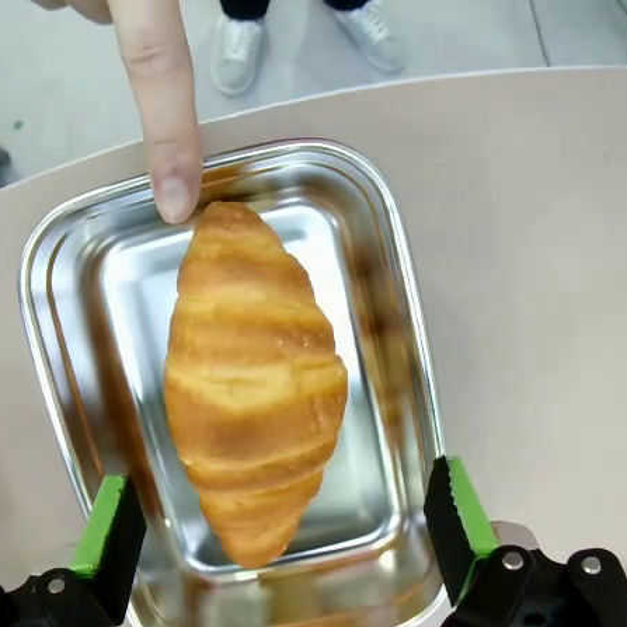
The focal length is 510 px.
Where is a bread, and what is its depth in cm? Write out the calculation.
Pixel: (254, 380)
Edges: (164, 385), (347, 385)
Apparent span = 347 - 164 = 183 px
Actual span: about 6.6 cm
Distance from the camera = focal length * actual span / apparent span = 510 * 6.6 / 183 = 18.4 cm
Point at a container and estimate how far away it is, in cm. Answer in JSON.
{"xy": [55, 352], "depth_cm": 17.4}
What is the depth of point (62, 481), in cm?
23.3
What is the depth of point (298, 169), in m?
0.166
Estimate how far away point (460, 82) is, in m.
0.195
